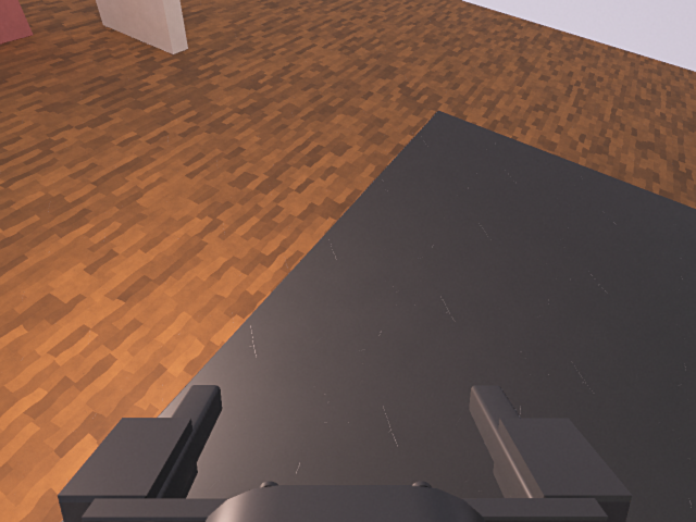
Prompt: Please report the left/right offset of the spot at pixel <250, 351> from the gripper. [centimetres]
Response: 11.7 centimetres to the left

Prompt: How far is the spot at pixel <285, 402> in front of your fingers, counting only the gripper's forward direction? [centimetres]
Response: 25.5 centimetres

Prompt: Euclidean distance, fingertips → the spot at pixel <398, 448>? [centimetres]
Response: 32.1 centimetres

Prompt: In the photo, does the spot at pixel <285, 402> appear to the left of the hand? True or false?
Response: true

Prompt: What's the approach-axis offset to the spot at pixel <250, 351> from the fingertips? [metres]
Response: 0.303 metres

